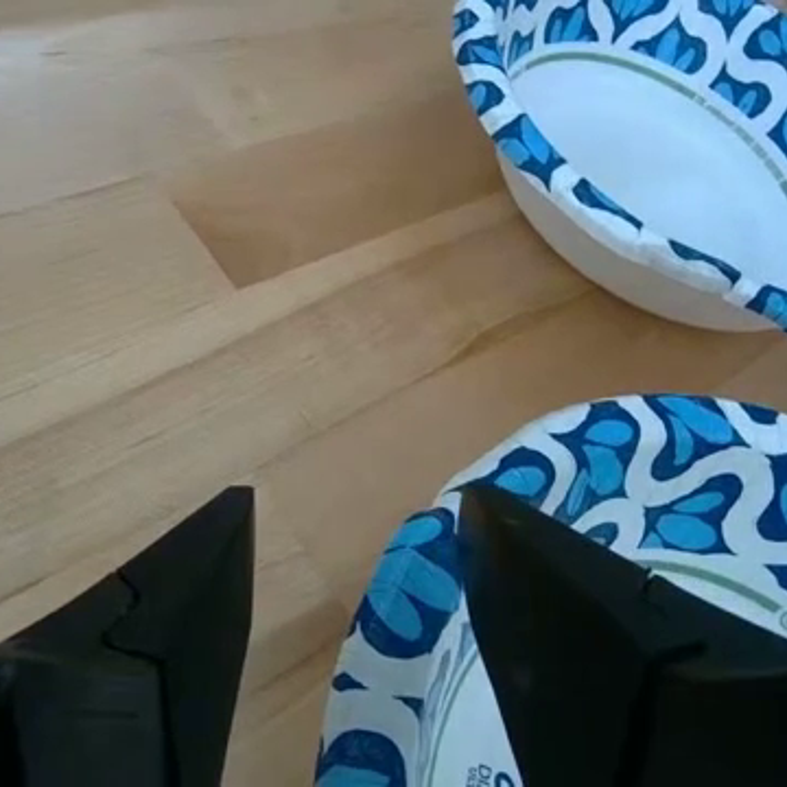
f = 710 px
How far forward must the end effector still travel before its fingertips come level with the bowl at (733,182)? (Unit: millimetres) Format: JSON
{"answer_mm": 179}
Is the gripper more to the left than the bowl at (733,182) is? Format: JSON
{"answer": true}
